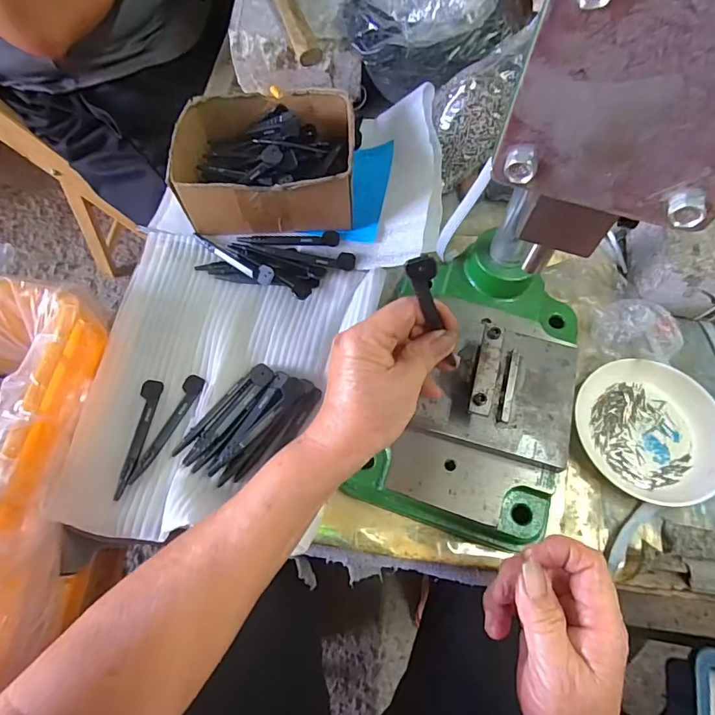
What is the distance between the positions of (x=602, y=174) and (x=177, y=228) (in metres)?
0.405

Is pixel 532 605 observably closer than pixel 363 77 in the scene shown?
Yes

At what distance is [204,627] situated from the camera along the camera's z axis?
236 millimetres

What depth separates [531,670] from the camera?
0.243 metres

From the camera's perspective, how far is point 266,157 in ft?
1.388

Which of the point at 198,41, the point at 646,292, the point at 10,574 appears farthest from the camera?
the point at 198,41

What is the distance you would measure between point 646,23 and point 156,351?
0.390 meters

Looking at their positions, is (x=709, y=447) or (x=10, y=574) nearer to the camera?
(x=10, y=574)

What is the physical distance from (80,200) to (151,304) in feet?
1.818

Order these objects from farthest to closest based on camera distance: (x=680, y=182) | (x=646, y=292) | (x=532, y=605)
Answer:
(x=646, y=292) → (x=532, y=605) → (x=680, y=182)

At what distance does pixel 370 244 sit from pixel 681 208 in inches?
12.34

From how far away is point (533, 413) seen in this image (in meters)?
0.343

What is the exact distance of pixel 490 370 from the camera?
33.0cm

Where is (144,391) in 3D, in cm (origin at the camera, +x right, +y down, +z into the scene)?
(-18.0, 2.9, 39.2)

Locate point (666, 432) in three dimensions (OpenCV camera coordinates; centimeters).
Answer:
(25.6, 6.2, 38.6)

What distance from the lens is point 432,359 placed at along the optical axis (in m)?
0.290

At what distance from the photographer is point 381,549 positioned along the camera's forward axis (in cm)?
34.6

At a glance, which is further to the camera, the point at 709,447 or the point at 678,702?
the point at 678,702

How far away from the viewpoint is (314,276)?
435 mm

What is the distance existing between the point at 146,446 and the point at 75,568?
109 mm

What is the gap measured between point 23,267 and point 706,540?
1.263 metres

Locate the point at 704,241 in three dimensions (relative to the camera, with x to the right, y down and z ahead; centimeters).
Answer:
(29.5, -9.9, 39.5)

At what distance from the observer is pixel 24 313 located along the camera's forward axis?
39.6 cm
